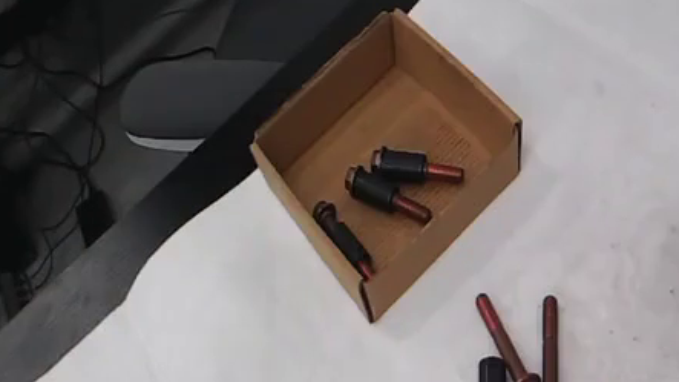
the cardboard box at column 393, row 89, width
Give it in inches. Reply in plain English. I'd put it at 6.0 inches.
What's the depth to the cardboard box at column 393, row 89? Give it in inches. Reply in plain English. 23.1 inches or so.
